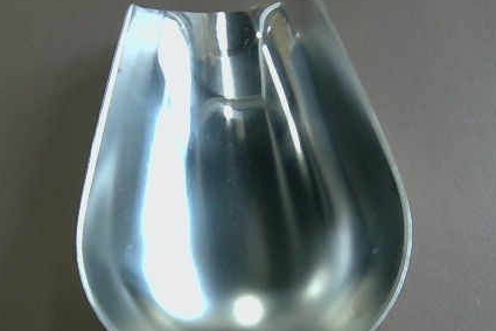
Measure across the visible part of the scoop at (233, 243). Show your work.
Physical size ≈ 9.4 cm
Edge pixels: (77, 243), (410, 243)
Size in the image = 410 - 77 = 333 px
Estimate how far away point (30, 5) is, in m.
0.222
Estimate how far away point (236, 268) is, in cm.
17.0
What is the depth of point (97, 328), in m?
0.193
